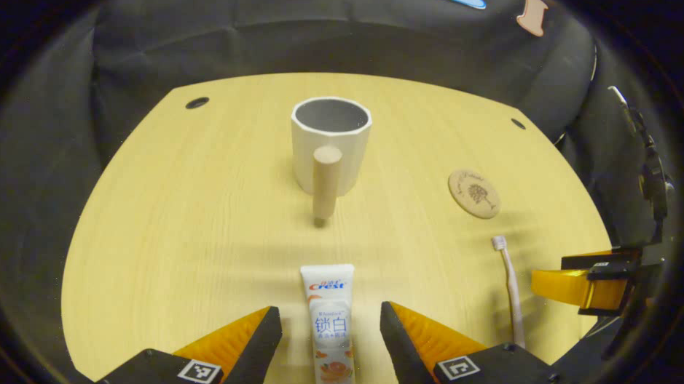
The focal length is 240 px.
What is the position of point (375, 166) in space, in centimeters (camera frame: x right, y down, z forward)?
(5.0, -4.4, 34.3)

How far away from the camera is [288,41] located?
20.21 inches

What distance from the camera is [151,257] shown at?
20.1cm

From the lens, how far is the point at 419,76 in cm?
62.9

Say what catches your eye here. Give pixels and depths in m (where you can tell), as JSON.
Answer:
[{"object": "white toothpaste tube", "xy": [328, 337]}, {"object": "wooden desktop", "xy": [182, 236], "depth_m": 0.227}, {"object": "white cup", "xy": [331, 140], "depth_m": 0.232}, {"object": "toothbrush", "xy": [511, 281], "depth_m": 0.233}]

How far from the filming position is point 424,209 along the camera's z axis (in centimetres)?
30.0

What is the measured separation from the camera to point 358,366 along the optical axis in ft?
0.54

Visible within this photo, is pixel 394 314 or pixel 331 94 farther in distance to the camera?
pixel 331 94

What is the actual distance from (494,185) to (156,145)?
627 millimetres

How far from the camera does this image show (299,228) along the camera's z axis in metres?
0.26

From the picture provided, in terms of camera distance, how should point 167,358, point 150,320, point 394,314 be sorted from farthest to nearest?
1. point 150,320
2. point 394,314
3. point 167,358

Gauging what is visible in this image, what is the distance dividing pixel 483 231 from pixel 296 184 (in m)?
0.27

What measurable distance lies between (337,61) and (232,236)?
610 mm

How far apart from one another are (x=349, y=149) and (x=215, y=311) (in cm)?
23.8

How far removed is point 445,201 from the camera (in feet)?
1.03

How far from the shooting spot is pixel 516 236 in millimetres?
285

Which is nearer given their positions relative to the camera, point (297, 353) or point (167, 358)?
point (167, 358)

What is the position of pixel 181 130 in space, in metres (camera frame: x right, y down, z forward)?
(-0.312, -0.148, 0.370)
